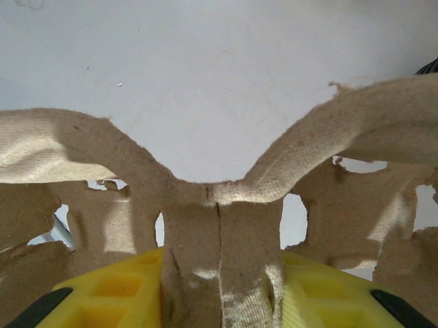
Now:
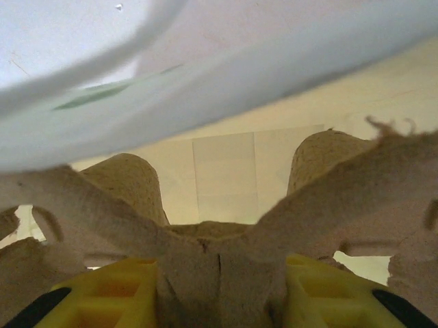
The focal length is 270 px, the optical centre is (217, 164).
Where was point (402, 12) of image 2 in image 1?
[345, 23]
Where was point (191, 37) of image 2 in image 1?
[181, 91]
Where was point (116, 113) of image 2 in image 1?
hidden
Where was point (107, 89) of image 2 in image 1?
hidden
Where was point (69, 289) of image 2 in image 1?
on the gripper
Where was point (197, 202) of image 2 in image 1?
hidden
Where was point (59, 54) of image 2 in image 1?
hidden
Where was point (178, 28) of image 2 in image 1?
[169, 87]
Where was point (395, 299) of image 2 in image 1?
on the gripper
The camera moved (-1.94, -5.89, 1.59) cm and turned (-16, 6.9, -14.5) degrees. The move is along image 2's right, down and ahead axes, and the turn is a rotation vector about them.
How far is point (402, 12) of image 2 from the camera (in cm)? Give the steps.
In image 1: (345, 23)
Lens distortion: small
Without the rotation = (345, 23) rotated by (16, -6.9, 14.5) degrees = (372, -37)
Disparity in y = -37 − 12 = -49 px
Pixels from centre = -37 − 164 = -201 px
Depth = (focal length × move down − pixels from centre × move ahead) ÷ disparity = (270 × (-5.89) − (-201) × 1.59) ÷ (-49) = (-1590.3 − (-319.59)) ÷ (-49) = -1270.71 ÷ (-49) = 25.9 cm
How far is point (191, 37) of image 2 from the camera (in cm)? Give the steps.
In image 1: (181, 91)
Lens distortion: small
Without the rotation = (181, 91) rotated by (16, -6.9, 14.5) degrees = (173, -14)
Disparity in y = -14 − 37 = -51 px
Pixels from centre = -14 − 164 = -178 px
Depth = (focal length × move down − pixels from centre × move ahead) ÷ disparity = (270 × (-5.89) − (-178) × 1.59) ÷ (-51) = (-1590.3 − (-283.02)) ÷ (-51) = -1307.28 ÷ (-51) = 25.6 cm
